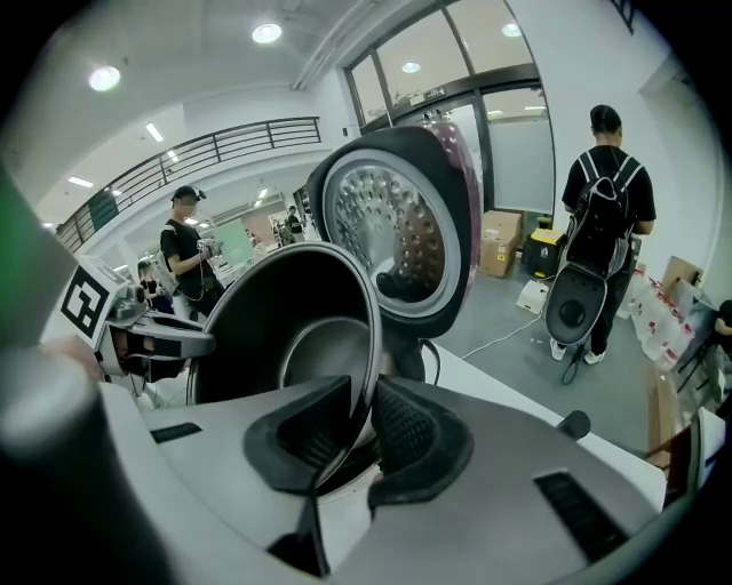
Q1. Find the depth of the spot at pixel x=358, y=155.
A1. 15.5cm

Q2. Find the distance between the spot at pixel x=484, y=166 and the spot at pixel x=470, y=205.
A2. 302.6cm

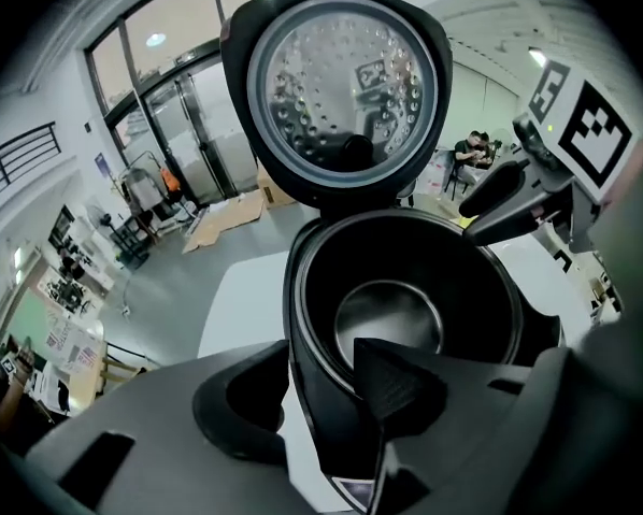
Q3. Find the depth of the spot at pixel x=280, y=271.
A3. 42.2cm

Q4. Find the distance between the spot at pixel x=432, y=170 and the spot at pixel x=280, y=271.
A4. 267.7cm

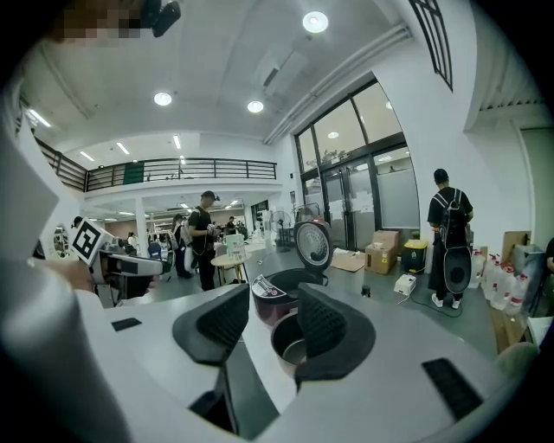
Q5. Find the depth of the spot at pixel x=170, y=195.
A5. 344.1cm

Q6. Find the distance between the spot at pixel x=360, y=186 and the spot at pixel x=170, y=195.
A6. 549.3cm

